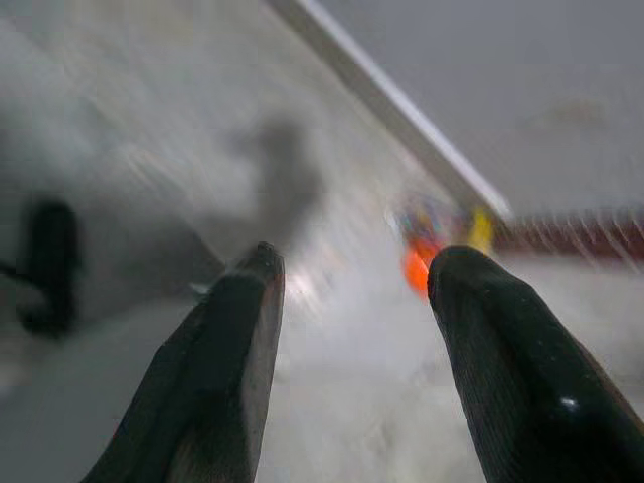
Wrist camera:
Please tell me the depth of the spot at pixel 329,204 as seen from the camera. A rough figure will do.
=> 0.63 m.
When you look at this picture and think about how far things are from the camera, which would you say is nearer, the spot at pixel 198,196 or the spot at pixel 517,137?
=> The spot at pixel 517,137.
Distance from camera to the spot at pixel 249,62: does it exceed 1 m? Reply YES or NO.
=> NO.
What depth would a depth sensor at the camera report for the spot at pixel 84,150? A rough figure will do.
=> 0.59 m.
camera to the spot at pixel 374,446 distance pls
A rough figure will do.
=> 0.65 m.
